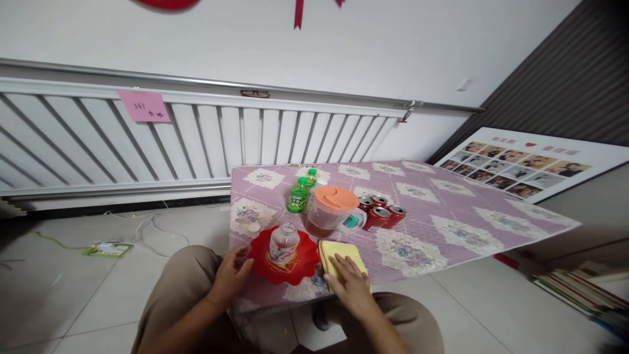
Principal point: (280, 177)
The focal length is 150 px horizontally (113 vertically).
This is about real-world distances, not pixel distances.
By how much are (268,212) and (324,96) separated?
781 mm

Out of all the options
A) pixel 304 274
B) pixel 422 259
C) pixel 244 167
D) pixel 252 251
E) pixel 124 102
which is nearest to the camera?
pixel 304 274

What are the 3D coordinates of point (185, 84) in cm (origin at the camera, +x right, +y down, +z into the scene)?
(-37.3, -48.4, 60.8)

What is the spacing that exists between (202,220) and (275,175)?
709mm

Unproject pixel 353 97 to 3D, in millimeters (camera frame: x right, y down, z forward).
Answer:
(390, -565, 822)

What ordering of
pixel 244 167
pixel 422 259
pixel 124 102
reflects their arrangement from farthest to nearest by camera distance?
pixel 244 167 → pixel 124 102 → pixel 422 259

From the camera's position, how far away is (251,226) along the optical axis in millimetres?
531

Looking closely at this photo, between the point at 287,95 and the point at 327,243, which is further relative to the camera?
the point at 287,95

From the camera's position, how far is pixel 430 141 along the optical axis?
1.46 m

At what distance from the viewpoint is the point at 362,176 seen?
94.3cm

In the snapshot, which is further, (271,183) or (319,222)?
(271,183)

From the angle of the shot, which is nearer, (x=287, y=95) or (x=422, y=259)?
(x=422, y=259)

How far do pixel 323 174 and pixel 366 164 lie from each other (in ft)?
1.45

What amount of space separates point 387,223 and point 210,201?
1.11 metres

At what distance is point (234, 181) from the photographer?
0.79m

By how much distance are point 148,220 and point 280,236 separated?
1161 millimetres

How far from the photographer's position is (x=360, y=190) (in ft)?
2.62

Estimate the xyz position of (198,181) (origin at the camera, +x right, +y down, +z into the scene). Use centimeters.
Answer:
(-45.0, 2.7, 84.8)

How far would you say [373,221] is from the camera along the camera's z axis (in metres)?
0.53

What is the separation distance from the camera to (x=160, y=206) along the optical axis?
114.2 centimetres

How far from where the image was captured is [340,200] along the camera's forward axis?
1.369 ft

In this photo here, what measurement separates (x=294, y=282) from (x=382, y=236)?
1.235ft

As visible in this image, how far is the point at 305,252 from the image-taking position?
0.46m
